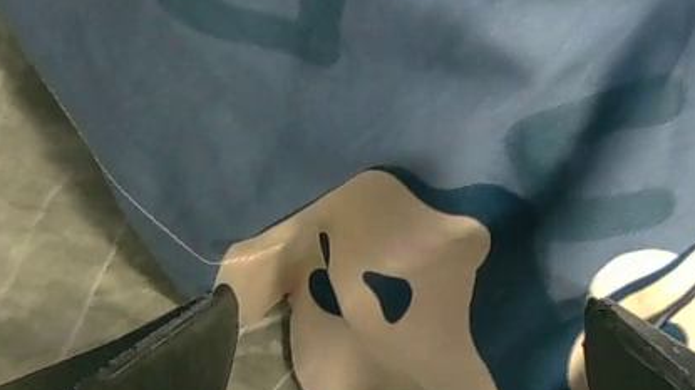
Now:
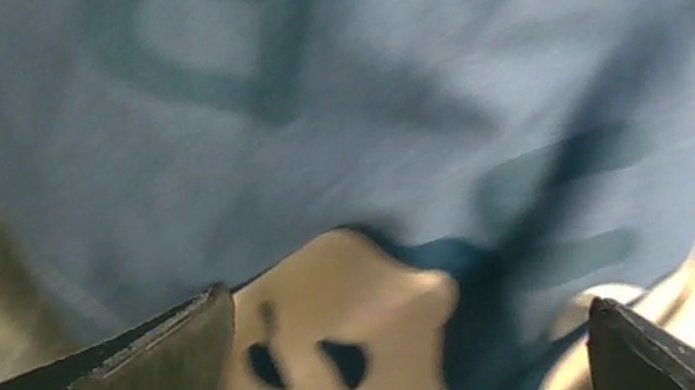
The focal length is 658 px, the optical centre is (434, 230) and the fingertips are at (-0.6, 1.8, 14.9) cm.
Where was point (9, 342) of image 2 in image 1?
[102, 250]
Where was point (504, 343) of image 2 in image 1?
[535, 293]
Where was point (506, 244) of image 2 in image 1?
[542, 195]
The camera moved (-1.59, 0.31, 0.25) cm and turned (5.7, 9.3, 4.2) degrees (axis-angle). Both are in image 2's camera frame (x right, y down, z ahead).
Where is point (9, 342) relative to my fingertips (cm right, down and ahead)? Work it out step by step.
Match in image 1: (102, 250)
Lens distortion: small
With the camera's turn undone = (102, 250) rotated by (-5.7, -9.3, -4.2) degrees = (-45, 353)
Disparity in x = -45 − 9 = -54 px
Pixels from centre = -45 − 434 = -479 px
Depth = (focal length × move right − pixels from centre × move ahead) / disparity = (658 × (-1.59) − (-479) × 0.25) / (-54) = (-1046.22 − (-119.75)) / (-54) = -926.47 / (-54) = 17.2 cm
Right of the camera ≈ -11.3 cm
Down from the camera ≈ 3.0 cm
From the fingertips = (right, down, depth) − fingertips = (-11.3, 3.0, 17.2) − (-0.6, 1.8, 14.9) = (-10.7, 1.2, 2.3) cm
Would the fingertips close on that exact spot? no
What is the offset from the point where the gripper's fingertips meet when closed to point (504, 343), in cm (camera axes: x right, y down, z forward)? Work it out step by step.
Match in image 1: (535, 293)
Lens distortion: small
With the camera's turn undone = (535, 293) rotated by (-5.7, -9.3, -4.2) degrees = (435, 355)
Disparity in x = 435 − 504 = -69 px
Pixels from centre = 435 − 434 = 1 px
Depth = (focal length × move right − pixels from centre × move ahead) / disparity = (658 × (-1.59) − 1 × 0.25) / (-69) = (-1046.22 − 0.25) / (-69) = -1046.47 / (-69) = 15.2 cm
Right of the camera = (x − centre x) × depth / focal length = (504 − 434) × 15.2 / 658 = 1.6 cm
Down from the camera = (y − centre y) × depth / focal length = (343 − 230) × 15.2 / 658 = 2.6 cm
From the fingertips = (right, down, depth) − fingertips = (1.6, 2.6, 15.2) − (-0.6, 1.8, 14.9) = (2.2, 0.8, 0.3) cm
Would the fingertips close on that exact spot? maybe
